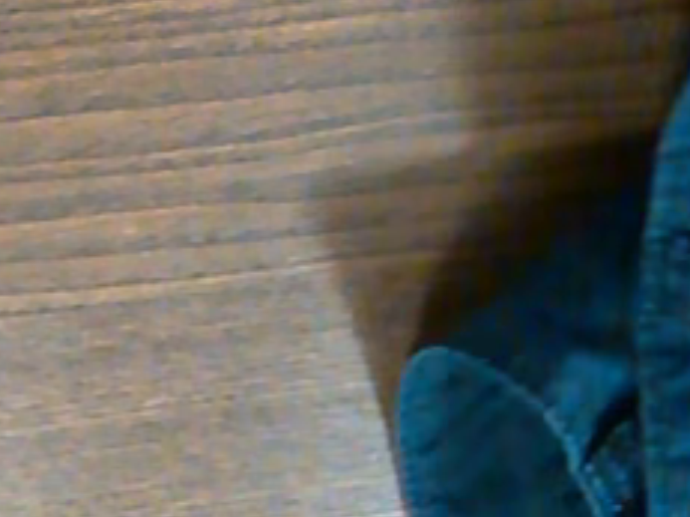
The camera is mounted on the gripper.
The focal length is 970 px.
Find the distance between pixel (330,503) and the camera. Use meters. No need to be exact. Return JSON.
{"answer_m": 0.20}
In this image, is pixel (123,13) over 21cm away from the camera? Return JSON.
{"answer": false}
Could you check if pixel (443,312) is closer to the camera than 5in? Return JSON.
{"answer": false}
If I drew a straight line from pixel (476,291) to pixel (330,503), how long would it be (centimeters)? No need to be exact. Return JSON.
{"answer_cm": 5}
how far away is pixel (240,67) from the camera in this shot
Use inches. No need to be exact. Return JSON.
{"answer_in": 7}
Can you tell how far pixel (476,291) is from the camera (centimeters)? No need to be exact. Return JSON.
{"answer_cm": 19}
